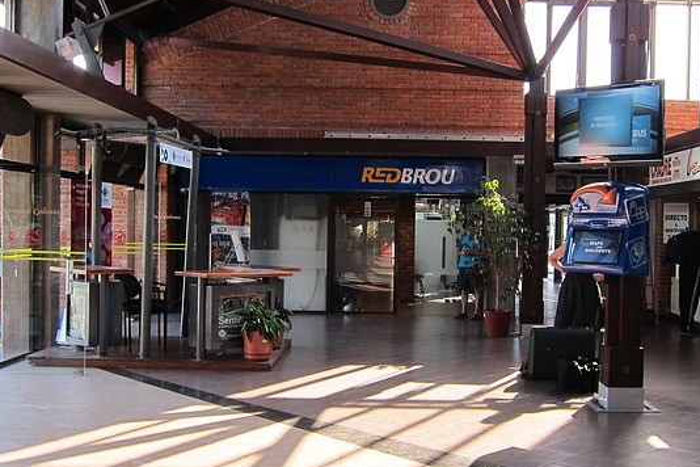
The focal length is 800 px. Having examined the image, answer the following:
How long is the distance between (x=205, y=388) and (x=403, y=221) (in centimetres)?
755

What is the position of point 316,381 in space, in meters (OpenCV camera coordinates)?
(-0.33, 1.45, 7.91)

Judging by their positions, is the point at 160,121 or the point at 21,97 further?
the point at 160,121

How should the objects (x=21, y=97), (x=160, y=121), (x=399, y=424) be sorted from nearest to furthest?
(x=399, y=424) < (x=21, y=97) < (x=160, y=121)

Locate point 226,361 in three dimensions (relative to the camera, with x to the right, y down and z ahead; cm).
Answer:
(-131, 136, 860)

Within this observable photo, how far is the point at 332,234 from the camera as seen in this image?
14393 millimetres

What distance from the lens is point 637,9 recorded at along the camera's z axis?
6.65 m

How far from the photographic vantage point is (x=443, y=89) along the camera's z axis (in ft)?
45.2

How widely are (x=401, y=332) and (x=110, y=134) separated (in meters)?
4.96

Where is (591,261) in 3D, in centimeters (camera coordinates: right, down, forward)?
(204, 24, 662)

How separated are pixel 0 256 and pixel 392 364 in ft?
14.1

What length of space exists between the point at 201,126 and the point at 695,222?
861 cm

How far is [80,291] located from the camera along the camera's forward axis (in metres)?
9.03

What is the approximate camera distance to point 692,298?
1156 cm

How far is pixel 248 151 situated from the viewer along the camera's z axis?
1382 cm

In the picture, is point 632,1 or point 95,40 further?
point 95,40

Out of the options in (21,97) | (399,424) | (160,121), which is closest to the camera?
(399,424)

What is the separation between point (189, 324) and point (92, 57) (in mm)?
3633

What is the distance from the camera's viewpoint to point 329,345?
34.0 ft

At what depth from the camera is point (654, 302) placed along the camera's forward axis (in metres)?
13.6

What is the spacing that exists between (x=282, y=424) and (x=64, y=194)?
22.5ft

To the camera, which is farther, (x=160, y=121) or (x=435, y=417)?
(x=160, y=121)

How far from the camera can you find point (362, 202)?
47.4 ft
